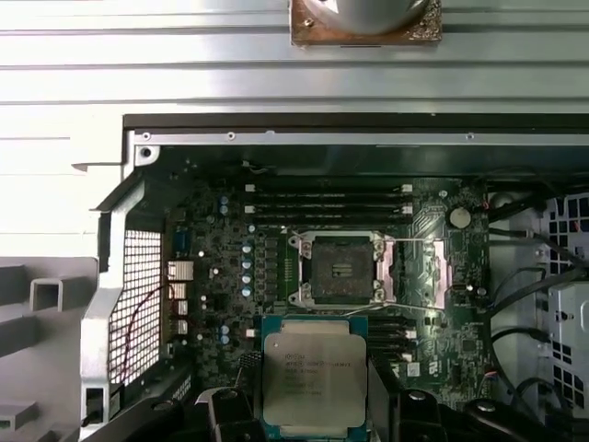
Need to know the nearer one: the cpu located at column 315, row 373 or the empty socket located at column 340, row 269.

Closer: the cpu

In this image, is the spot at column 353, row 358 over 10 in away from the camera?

no

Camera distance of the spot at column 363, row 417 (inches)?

I'd say 5.9 in.

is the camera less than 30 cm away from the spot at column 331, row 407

yes

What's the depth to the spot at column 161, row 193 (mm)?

I'd say 266 mm.

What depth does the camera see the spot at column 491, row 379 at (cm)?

Somewhere near 34.6 cm.

